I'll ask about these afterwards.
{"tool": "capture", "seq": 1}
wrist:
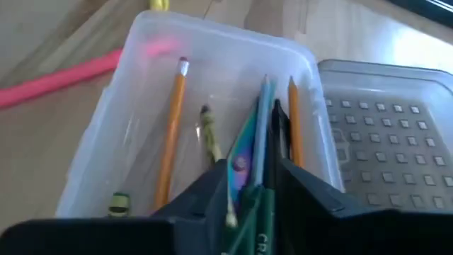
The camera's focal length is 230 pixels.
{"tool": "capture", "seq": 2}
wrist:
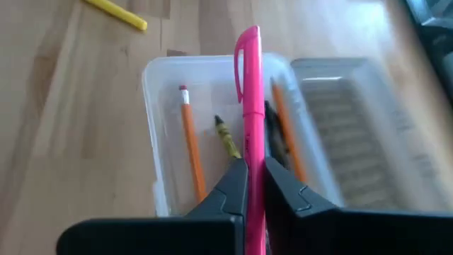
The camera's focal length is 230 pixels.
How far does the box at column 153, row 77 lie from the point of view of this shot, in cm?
21.3
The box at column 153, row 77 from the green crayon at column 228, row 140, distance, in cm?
9.1
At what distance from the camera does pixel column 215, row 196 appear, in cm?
6.8
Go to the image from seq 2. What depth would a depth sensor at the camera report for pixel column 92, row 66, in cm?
19.8
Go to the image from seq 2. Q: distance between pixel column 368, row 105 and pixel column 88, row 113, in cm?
29.6
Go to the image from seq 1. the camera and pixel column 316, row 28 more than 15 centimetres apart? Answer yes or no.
yes
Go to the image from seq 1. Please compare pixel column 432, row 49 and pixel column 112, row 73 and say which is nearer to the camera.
pixel column 112, row 73
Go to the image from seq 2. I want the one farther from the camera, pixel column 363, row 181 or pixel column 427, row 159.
pixel column 427, row 159
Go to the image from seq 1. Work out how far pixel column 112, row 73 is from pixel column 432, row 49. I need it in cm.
41.2
